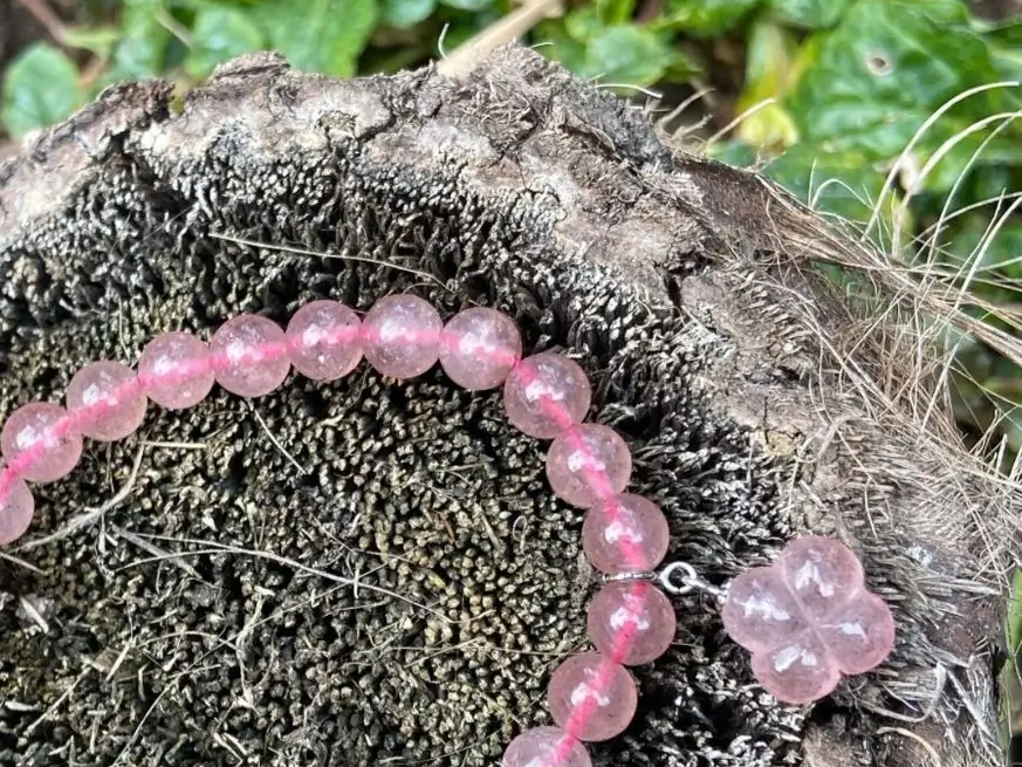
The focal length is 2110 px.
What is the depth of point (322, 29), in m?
0.246
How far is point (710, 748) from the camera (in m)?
0.178
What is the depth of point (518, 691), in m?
0.182
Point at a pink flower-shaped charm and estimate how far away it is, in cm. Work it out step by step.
Location: (808, 618)
Edge pixels: (727, 589), (889, 648)
Size in the image = √((889 - 727)² + (648 - 589)²) = 172 px
True size ≈ 1.4 cm
Depth = focal length · true size / size in the image = 2110 · 1.4 / 172 = 17.2 cm
